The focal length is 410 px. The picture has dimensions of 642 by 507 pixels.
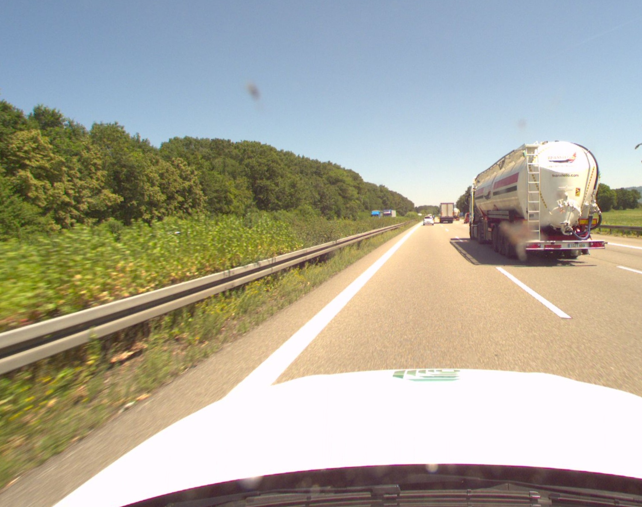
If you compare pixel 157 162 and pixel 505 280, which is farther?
pixel 157 162

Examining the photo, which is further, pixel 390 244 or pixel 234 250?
pixel 390 244

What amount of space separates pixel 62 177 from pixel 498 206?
48.4m

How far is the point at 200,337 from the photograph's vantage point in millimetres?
5880

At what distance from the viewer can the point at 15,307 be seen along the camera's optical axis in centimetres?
413

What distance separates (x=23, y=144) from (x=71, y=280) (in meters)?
50.8

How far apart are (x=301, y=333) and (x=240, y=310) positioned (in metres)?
1.15

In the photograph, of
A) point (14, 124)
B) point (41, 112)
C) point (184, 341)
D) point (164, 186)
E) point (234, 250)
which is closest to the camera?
point (184, 341)

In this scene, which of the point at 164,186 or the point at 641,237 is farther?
the point at 164,186

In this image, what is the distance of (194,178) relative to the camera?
246 feet

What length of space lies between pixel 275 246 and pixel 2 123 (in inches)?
2373

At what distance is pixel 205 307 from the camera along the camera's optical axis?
6.40 m

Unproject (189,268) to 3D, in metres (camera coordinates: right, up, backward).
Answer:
(-1.65, -0.17, -6.20)

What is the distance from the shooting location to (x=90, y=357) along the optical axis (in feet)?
13.8

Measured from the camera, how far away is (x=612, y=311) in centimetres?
561

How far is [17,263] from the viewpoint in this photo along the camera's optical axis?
98.4ft

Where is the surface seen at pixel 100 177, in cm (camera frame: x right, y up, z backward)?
(-2449, 904, -5522)

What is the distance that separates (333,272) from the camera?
445 inches

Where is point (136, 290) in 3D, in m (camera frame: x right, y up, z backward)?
(-2.02, -0.39, -5.54)

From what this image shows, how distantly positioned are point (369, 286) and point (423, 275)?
78.1 inches

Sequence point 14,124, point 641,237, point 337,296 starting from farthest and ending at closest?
point 14,124
point 641,237
point 337,296

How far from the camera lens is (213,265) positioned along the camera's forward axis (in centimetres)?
669

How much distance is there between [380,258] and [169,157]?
68809 mm
